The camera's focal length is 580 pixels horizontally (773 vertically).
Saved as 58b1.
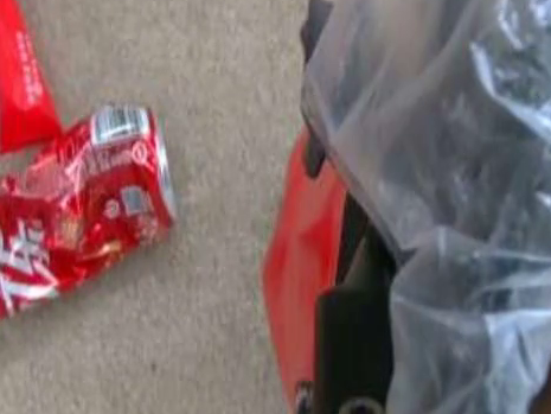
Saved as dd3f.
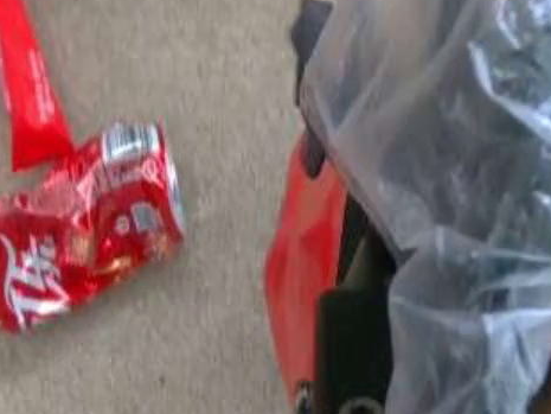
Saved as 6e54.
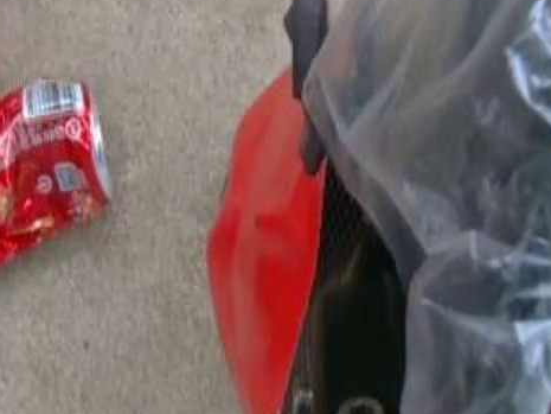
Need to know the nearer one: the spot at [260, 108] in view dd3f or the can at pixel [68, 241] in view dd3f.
can at pixel [68, 241] in view dd3f
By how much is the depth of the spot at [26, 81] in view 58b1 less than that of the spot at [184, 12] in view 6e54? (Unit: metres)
0.061
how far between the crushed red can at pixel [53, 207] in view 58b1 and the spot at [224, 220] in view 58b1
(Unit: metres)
0.106
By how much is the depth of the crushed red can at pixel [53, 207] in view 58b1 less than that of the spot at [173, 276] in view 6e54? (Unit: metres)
0.059
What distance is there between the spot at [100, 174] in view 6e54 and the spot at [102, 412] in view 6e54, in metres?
0.114
